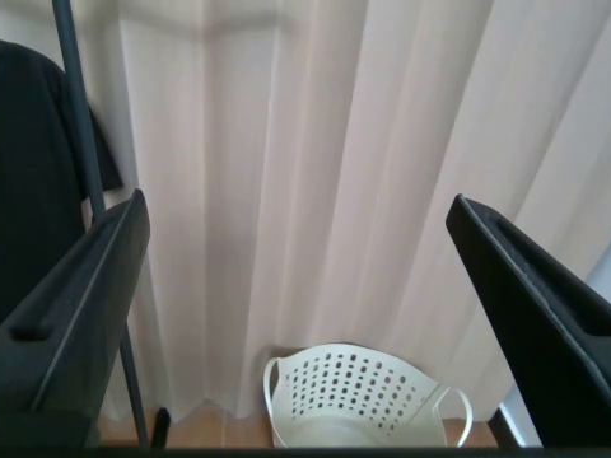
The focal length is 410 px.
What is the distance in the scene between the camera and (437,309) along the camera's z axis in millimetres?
986

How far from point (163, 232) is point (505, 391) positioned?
106.3 centimetres

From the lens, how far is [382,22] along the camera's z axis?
0.624 metres

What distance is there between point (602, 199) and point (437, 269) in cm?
35.2

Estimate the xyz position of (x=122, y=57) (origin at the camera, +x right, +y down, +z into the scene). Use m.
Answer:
(-0.273, -0.256, 0.586)

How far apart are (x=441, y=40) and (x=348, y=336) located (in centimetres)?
68.9

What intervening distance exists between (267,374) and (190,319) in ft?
0.774

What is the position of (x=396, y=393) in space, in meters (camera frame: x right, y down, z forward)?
(0.232, 0.426, 1.078)

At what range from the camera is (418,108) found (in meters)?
0.709

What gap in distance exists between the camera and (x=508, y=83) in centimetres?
69.9

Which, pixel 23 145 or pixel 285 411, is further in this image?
pixel 285 411

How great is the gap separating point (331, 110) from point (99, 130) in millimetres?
392

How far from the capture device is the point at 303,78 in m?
0.655

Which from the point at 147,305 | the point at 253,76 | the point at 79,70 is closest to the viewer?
the point at 79,70

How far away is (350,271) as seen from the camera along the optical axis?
90.4 cm

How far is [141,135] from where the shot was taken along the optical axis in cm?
67.0

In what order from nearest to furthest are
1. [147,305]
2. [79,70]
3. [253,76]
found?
1. [79,70]
2. [253,76]
3. [147,305]

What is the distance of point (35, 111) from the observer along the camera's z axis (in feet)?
1.809

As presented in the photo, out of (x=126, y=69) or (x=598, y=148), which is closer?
(x=126, y=69)

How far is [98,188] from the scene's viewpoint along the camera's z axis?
537 millimetres

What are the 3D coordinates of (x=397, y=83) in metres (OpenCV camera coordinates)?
(0.148, -0.236, 0.679)

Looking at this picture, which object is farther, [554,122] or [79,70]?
[554,122]

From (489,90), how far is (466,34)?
106mm
